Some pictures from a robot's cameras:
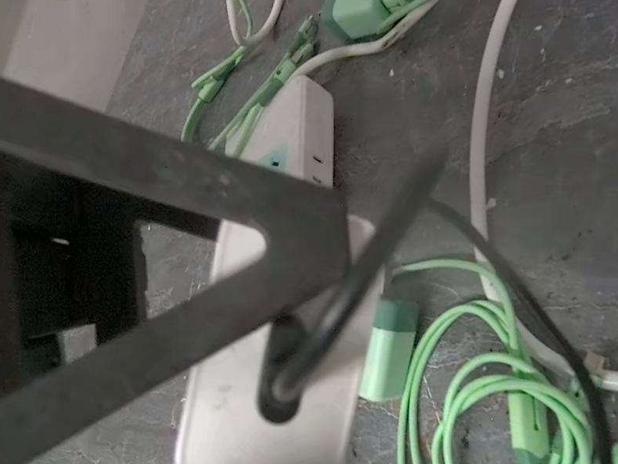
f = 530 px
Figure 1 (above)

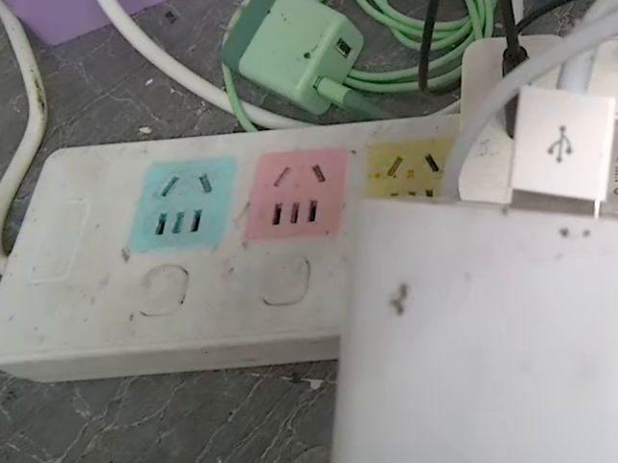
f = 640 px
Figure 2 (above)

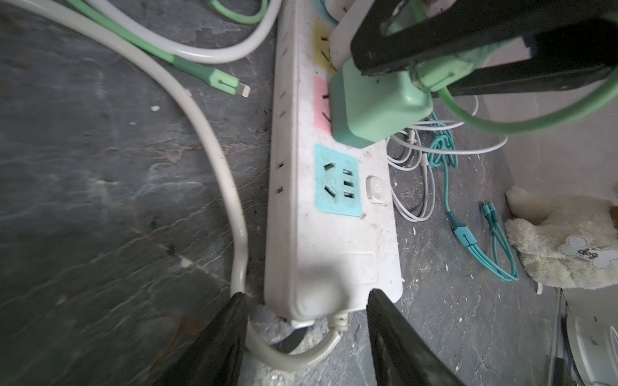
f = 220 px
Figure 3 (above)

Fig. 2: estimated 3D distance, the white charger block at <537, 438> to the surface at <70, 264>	22.2 centimetres
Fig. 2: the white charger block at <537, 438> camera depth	7.1 centimetres
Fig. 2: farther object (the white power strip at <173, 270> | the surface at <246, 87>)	the surface at <246, 87>
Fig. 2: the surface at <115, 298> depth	25.5 centimetres
